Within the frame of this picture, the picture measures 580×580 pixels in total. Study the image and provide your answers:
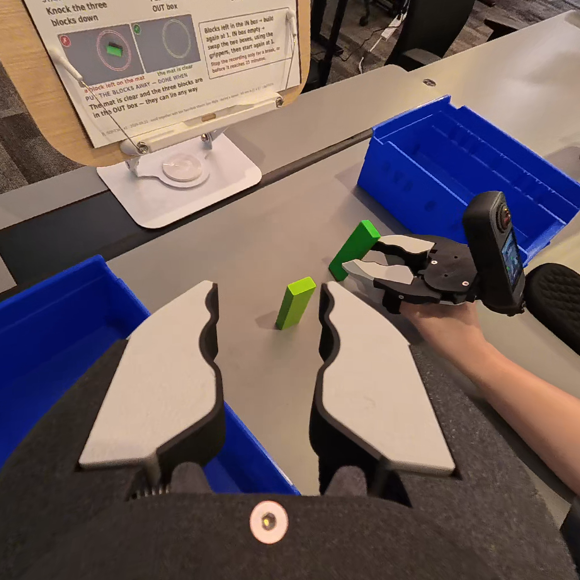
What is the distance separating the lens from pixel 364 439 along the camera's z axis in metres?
0.066

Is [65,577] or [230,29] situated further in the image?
[230,29]

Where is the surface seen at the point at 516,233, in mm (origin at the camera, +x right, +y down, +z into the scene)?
(398, -98, 582)

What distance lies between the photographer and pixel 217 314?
11.6 centimetres

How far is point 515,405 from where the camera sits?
0.361 m

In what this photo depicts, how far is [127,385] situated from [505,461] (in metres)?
0.085

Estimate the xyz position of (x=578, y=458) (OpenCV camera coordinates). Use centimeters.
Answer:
(30.5, 18.0, 34.3)

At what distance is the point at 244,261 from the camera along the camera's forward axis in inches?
17.52

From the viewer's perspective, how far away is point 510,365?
37.0 cm

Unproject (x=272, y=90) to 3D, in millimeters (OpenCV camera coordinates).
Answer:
(-25, -255, 411)

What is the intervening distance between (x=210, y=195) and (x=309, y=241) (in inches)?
6.78

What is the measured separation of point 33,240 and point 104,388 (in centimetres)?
44.7

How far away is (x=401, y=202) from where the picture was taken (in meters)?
0.520

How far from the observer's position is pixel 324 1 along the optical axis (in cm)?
222.4

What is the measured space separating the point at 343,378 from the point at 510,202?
0.648m

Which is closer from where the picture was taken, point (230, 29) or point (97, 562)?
point (97, 562)

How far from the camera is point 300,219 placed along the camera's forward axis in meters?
0.507

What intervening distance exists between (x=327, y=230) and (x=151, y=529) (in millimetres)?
485

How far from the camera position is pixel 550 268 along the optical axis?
1.742 ft

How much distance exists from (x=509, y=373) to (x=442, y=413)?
14.40 inches
